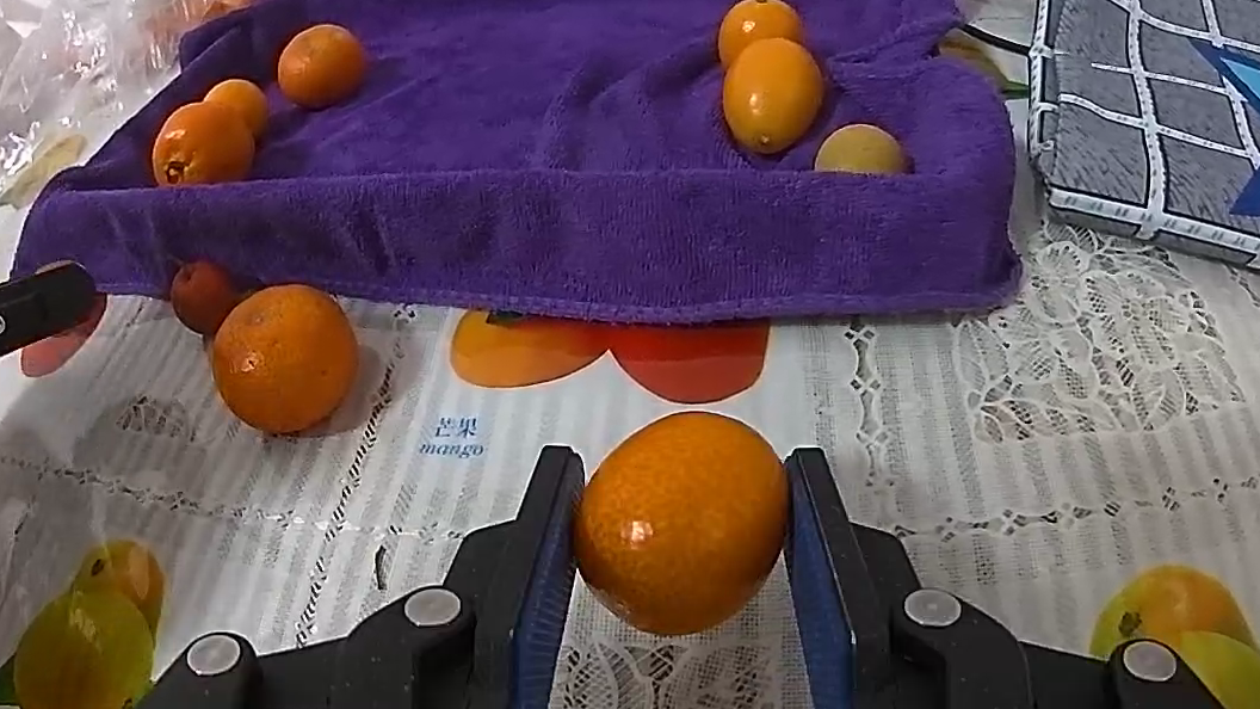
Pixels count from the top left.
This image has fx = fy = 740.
I'm trying to figure out if the orange kumquat or the fruit-printed tablecloth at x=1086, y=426 is closer to the camera. Which?

the orange kumquat

Before the grasp: does the orange kumquat fit within a 1 cm grip aperture? Return a boolean.

false

So how far away from us is the towel in this picture?

17.8 cm

How far from the fruit-printed tablecloth is the orange kumquat at x=683, y=522?

10.8 cm

